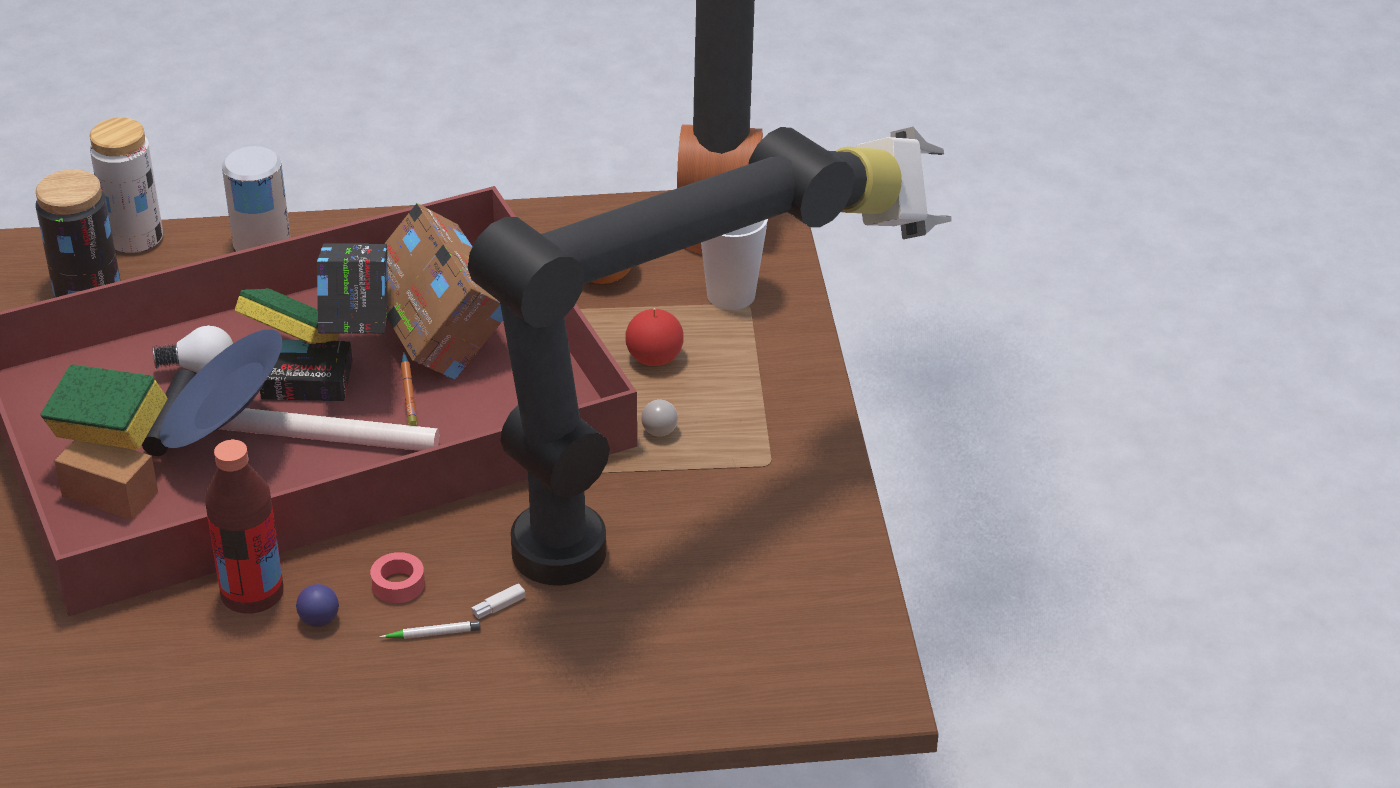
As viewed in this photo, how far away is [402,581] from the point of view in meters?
2.346

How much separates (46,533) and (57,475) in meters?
0.138

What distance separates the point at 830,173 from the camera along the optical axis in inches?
91.31

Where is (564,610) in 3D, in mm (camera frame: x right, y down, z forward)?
(-132, 210, 2345)

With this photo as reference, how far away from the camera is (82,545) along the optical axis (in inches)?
94.53

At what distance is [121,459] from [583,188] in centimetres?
203.7

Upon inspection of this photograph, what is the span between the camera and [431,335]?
100.50 inches

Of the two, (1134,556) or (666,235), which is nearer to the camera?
(666,235)

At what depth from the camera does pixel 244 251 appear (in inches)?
104.53

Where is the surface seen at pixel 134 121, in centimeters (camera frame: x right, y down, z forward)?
(-63.6, -30.6, 271.5)

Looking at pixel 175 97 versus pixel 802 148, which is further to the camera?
pixel 175 97

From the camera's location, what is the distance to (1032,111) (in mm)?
4586

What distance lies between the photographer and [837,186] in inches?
92.03

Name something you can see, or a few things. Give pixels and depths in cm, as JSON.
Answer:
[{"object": "bottle", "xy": [243, 532], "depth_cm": 226.9}]

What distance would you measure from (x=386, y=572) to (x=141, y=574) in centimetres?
23.5

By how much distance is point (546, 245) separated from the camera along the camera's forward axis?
6.987 ft

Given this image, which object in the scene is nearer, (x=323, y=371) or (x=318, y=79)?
(x=323, y=371)

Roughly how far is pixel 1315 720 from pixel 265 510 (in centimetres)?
174.5
